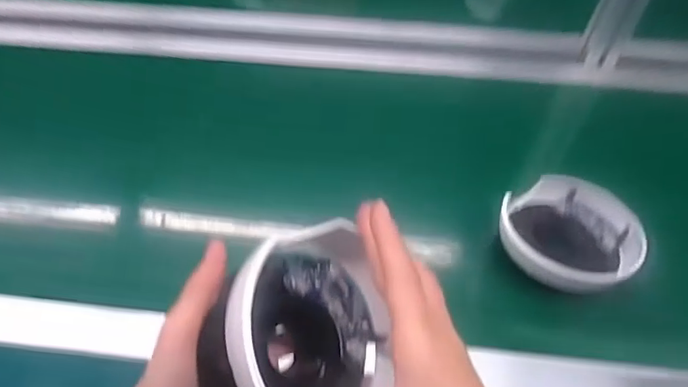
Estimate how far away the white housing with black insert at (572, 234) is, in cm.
49.6
